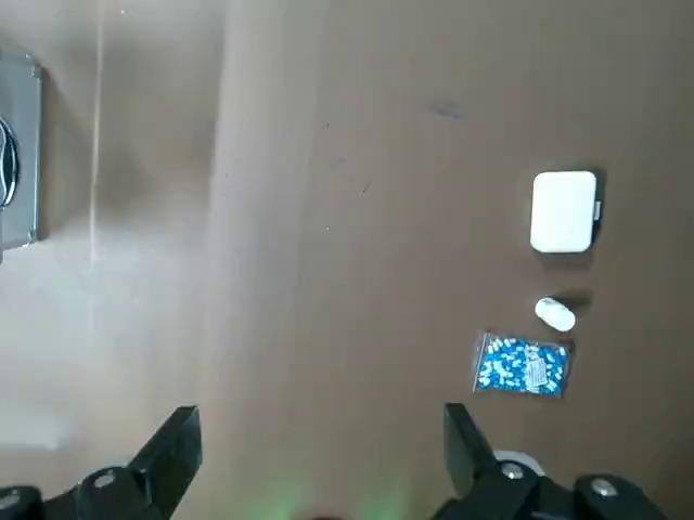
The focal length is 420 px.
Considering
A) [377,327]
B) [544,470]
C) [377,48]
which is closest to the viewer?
[377,48]

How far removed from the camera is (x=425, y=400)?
0.648 metres

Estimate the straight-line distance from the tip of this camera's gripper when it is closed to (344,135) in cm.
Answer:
47.0

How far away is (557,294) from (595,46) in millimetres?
338

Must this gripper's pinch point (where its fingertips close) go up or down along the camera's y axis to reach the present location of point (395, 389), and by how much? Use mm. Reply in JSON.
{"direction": "down", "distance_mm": 142}

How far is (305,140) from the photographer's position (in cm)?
56.9

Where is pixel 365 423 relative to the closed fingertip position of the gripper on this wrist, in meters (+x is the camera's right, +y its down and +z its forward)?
(0.036, 0.198, 0.500)

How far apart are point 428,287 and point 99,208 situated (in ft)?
1.581

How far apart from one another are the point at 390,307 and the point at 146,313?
1.185ft

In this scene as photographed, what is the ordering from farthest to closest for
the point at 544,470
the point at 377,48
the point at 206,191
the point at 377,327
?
1. the point at 544,470
2. the point at 377,327
3. the point at 206,191
4. the point at 377,48

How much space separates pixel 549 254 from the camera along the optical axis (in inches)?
23.71

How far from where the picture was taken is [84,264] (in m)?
0.604

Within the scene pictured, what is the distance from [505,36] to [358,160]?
24.9cm

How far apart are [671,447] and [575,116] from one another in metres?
0.547

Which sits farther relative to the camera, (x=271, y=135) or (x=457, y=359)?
(x=457, y=359)

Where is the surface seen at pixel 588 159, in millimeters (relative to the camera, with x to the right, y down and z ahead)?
(331, -141, 575)

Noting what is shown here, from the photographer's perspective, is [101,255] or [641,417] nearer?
[101,255]

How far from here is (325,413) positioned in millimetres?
652

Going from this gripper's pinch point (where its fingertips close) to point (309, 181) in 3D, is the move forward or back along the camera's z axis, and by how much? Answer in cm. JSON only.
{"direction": "forward", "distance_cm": 42.4}

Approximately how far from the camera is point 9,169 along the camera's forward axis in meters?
0.422

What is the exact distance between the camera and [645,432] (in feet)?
2.167

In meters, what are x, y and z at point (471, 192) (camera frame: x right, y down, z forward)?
(0.171, -0.097, 0.584)

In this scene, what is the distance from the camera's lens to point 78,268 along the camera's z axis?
605mm

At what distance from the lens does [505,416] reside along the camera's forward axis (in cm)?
65.4

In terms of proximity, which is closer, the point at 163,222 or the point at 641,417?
the point at 163,222

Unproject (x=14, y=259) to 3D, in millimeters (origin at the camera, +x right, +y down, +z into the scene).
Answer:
(-483, -3, 602)

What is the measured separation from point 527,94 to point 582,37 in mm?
97
